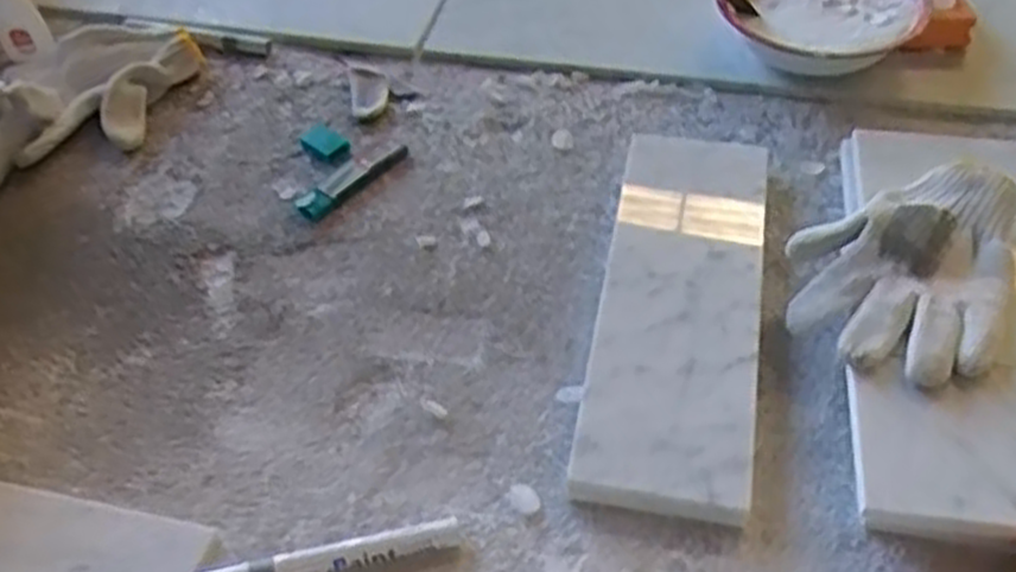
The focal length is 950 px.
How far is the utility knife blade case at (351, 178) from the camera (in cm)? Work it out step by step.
Edge pixels: (303, 216), (400, 144)
Real span ~ 9.2 cm
Span in pixels = sqrt((400 - 303)**2 + (216 - 144)**2) = 121 px
Distance = focal length * real span / span in pixels = 950 * 9.2 / 121 = 72.2 cm
